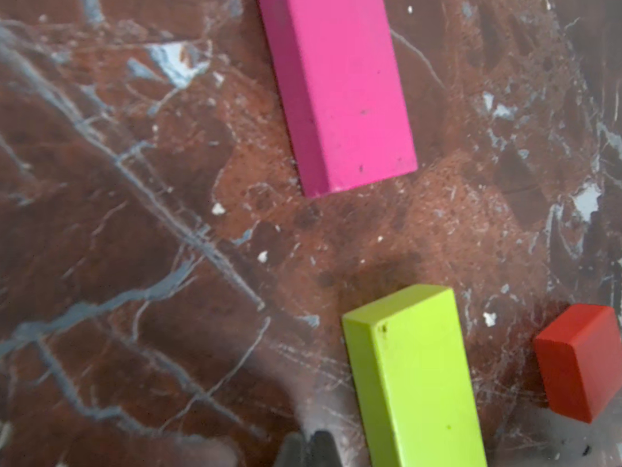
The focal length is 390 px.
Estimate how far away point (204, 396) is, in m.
0.089
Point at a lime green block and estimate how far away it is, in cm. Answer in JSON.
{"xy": [405, 343], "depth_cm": 9.7}
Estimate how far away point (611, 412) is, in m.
0.172
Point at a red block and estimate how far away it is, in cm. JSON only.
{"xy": [578, 345], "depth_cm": 13.6}
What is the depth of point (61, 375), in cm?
7.6
